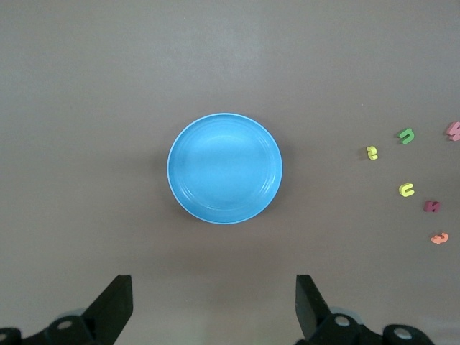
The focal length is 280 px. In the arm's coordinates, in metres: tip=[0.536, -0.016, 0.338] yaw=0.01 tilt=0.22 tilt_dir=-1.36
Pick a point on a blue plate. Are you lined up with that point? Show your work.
Blue plate: at (226, 164)
Spot straight below the gripper: (217, 153)
Gap right in the image ≈ 0.015 m
Gap up in the image ≈ -0.020 m
Image right, in the arm's axes = (cos(yaw), sin(yaw)) = (cos(0.01), sin(0.01)) = (1.000, 0.010)
Image up, in the arm's axes = (-sin(yaw), cos(yaw)) = (-0.010, 1.000)
Move = gap right · image right + gap up · image up = 0.015 · (1.000, 0.010) + (-0.020) · (-0.010, 1.000) = (0.015, -0.020) m
Goal = tip + move = (0.536, -0.016) + (0.015, -0.020) = (0.551, -0.036) m
Length of the move = √(0.015² + (-0.020)²) = 0.025 m
Lined up (within 0.02 m)? 0.025 ≥ 0.02, so no
